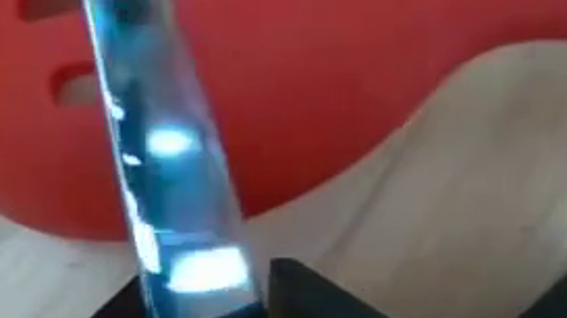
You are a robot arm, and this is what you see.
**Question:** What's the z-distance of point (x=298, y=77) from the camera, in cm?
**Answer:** 9 cm

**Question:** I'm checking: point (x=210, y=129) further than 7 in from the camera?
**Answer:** Nope

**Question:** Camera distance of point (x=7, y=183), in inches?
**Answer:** 4 in

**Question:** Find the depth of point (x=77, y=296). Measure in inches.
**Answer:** 5 in

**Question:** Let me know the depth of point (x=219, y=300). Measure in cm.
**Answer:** 8 cm

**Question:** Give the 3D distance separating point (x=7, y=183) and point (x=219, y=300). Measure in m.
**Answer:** 0.04 m

